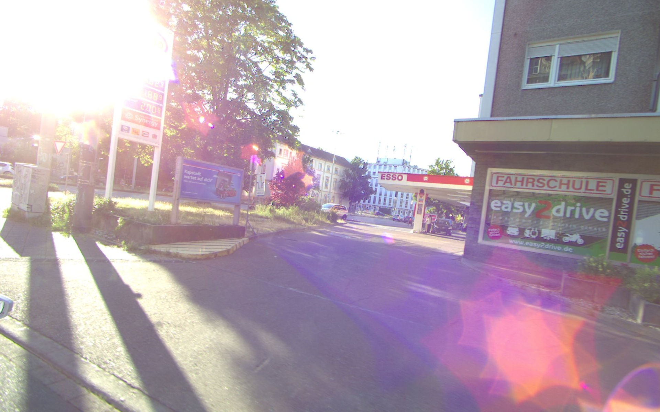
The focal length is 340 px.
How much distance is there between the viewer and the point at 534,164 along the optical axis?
10356 millimetres

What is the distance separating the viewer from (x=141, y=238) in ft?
23.5

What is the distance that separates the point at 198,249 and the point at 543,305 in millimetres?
6587

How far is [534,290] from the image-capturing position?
23.1ft

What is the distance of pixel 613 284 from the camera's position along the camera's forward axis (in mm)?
6410

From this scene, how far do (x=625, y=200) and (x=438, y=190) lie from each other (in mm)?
18119

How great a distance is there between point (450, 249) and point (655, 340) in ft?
36.2

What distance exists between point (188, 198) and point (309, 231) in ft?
28.0

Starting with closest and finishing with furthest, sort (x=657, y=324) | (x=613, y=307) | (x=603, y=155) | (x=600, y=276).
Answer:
1. (x=657, y=324)
2. (x=613, y=307)
3. (x=600, y=276)
4. (x=603, y=155)

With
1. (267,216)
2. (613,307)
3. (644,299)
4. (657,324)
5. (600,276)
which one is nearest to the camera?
(657,324)

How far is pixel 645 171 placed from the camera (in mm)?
8952

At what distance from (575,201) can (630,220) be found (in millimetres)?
1344

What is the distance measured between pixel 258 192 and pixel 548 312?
28108mm

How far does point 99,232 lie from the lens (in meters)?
7.75

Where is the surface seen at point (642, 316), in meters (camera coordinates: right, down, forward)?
(4.83, 1.52, 5.27)

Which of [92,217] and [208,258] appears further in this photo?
[92,217]

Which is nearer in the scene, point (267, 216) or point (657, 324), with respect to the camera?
point (657, 324)

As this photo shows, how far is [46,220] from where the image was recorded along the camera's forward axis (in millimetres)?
8418

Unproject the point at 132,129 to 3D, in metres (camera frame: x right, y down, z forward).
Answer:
(-7.50, -3.14, 12.82)

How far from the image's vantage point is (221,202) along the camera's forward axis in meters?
8.60

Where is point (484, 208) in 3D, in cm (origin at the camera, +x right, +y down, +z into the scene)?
(498, -21, 1103)

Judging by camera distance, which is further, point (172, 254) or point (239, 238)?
point (239, 238)

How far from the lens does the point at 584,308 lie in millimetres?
5924
